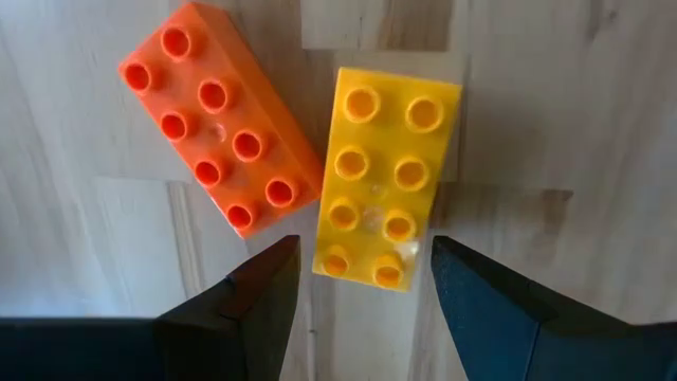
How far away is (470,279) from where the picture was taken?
84 mm

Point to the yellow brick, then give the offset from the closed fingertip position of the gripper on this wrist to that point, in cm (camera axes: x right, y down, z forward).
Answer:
[388, 177], offset (0.3, -2.4, -1.5)

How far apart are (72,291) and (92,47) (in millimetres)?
118

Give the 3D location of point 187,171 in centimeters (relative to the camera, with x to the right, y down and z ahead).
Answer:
(-5.9, -0.8, 13.1)

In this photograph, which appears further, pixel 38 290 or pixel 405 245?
pixel 38 290

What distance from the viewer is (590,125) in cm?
10.2

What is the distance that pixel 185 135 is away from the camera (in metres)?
0.099

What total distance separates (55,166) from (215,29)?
0.101m

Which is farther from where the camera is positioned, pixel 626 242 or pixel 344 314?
pixel 344 314

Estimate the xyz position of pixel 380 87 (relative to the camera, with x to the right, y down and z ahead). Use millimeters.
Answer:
(10, -27, 86)

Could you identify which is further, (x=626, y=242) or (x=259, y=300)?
(x=626, y=242)

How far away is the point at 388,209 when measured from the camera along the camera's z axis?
0.098 metres

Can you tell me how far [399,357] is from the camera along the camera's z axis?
0.481 feet

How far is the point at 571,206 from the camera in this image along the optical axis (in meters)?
0.112

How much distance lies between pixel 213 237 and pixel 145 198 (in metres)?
0.032

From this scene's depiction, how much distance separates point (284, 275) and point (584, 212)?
0.327ft

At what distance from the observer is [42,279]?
0.545ft

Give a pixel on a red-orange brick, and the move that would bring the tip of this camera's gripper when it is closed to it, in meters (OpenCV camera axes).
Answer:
[220, 131], offset (-0.045, -0.037, -0.009)

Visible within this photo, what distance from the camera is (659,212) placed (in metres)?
0.108
